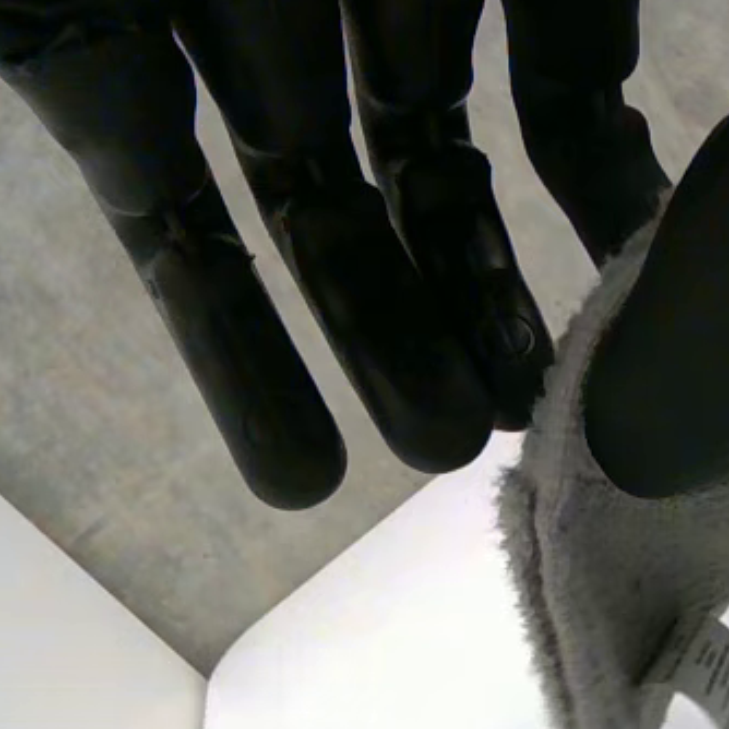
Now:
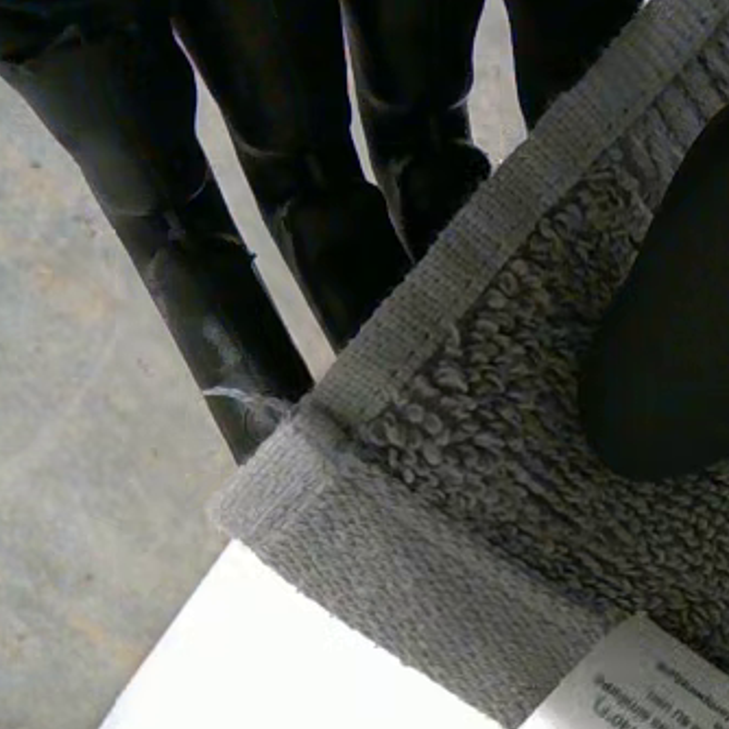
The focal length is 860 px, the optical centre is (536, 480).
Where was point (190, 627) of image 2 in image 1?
[333, 585]
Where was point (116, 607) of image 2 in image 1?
[277, 553]
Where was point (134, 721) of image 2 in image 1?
[276, 642]
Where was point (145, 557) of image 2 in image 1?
[308, 522]
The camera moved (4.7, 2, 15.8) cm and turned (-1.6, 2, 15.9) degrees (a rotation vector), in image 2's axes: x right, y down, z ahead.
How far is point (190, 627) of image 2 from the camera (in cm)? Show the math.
In image 1: (333, 585)
Lens distortion: small
Without the rotation = (333, 585) rotated by (1.6, -2, -15.9) degrees = (336, 618)
Parallax in x = 336 - 190 = 146 px
Pixels from centre = 336 - 536 = -200 px
Depth = (focal length * move right - pixels from centre * move ahead) / parallax = (860 * 4.7 - (-200) * 15.8) / 146 = (4042 - (-3160)) / 146 = 7202 / 146 = 49.3 cm
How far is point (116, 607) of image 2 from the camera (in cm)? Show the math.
In image 1: (277, 553)
Lens distortion: small
Without the rotation = (277, 553) rotated by (1.6, -2, -15.9) degrees = (272, 603)
Parallax in x = 272 - 116 = 156 px
Pixels from centre = 272 - 536 = -264 px
Depth = (focal length * move right - pixels from centre * move ahead) / parallax = (860 * 4.7 - (-264) * 15.8) / 156 = (4042 - (-4171.2)) / 156 = 8213.2 / 156 = 52.6 cm
